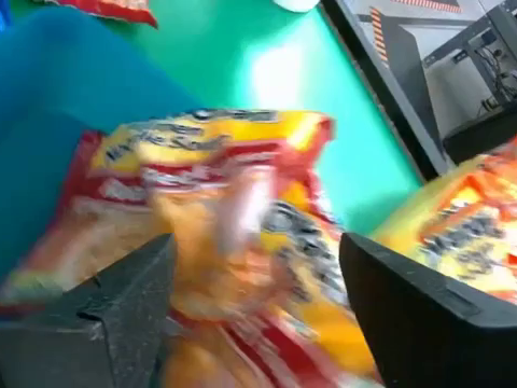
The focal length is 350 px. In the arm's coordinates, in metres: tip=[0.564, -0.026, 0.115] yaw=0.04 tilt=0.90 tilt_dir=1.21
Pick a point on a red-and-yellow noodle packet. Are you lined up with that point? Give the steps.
Red-and-yellow noodle packet: pixel (214, 231)
Going straight down, the gripper lands at: (242, 262)
Offset right in the picture ≈ -0.012 m
Offset up in the picture ≈ 0.008 m
Picture right, in the arm's axes = (cos(yaw), sin(yaw)) = (cos(0.04), sin(0.04)) = (0.999, 0.040)
Picture up, in the arm's axes = (-sin(yaw), cos(yaw)) = (-0.040, 0.999)
Move = offset right × picture right + offset up × picture up = -0.012 × (0.999, 0.040) + 0.008 × (-0.040, 0.999) = (-0.012, 0.008) m
Target = tip + move = (0.564, -0.026) + (-0.012, 0.008) = (0.552, -0.018) m
Length of the move = √((-0.012)² + 0.008²) = 0.014 m
Lined up (within 0.02 m)? 0.014 < 0.02, so yes
